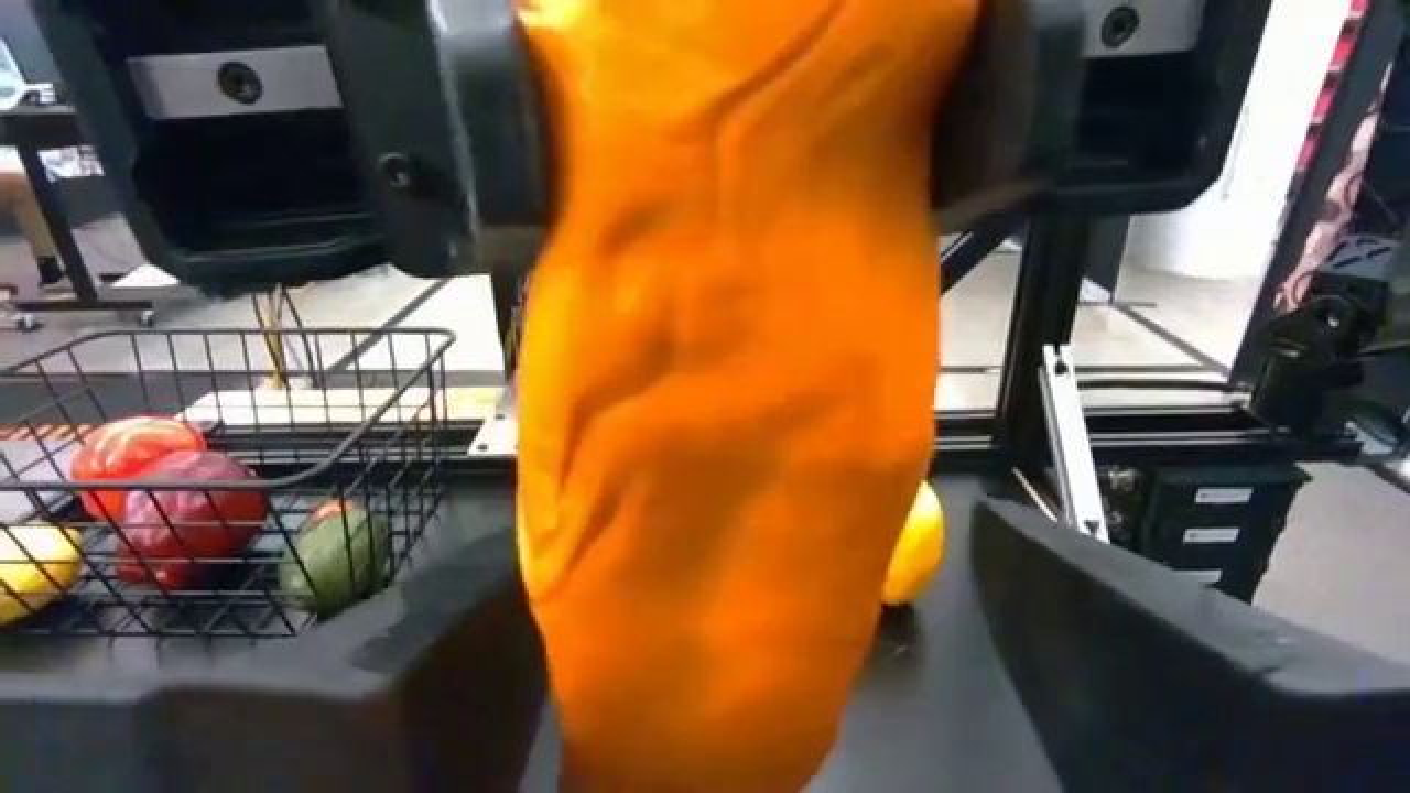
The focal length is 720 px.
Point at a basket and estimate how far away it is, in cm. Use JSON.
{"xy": [179, 558], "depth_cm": 42.9}
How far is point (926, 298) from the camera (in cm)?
6.7
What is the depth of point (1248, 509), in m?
0.590
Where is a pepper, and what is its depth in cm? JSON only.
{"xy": [732, 360], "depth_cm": 6.3}
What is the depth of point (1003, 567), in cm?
9.5
